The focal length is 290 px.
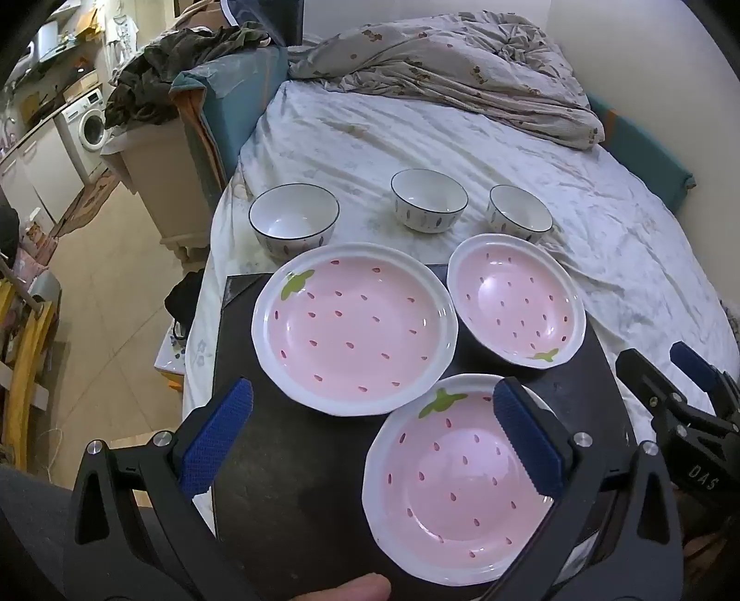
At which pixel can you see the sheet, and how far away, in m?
(601, 231), 0.432 m

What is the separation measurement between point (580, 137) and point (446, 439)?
104.8 centimetres

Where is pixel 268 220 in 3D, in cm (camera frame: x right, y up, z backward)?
(-13.7, 10.2, -35.1)

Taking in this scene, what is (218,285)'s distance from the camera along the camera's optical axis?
0.312 meters

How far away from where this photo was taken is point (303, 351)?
0.870 ft

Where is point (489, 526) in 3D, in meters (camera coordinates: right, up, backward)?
(0.104, -0.202, -0.174)

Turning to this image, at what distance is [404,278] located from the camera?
1.034 feet

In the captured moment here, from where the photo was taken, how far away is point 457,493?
19.7cm

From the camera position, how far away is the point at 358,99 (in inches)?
30.52

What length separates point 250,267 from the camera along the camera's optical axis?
332 mm

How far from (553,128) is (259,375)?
1072mm

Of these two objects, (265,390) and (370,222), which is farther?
(370,222)

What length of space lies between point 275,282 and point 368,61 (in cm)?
102.2

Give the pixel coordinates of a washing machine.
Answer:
(89, 126)

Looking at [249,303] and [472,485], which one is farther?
[249,303]

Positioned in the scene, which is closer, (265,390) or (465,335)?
(265,390)

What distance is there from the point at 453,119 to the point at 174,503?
3.013ft

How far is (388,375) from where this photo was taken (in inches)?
10.02

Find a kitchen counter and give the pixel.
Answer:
[27, 135]

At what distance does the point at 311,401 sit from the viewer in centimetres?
21.4
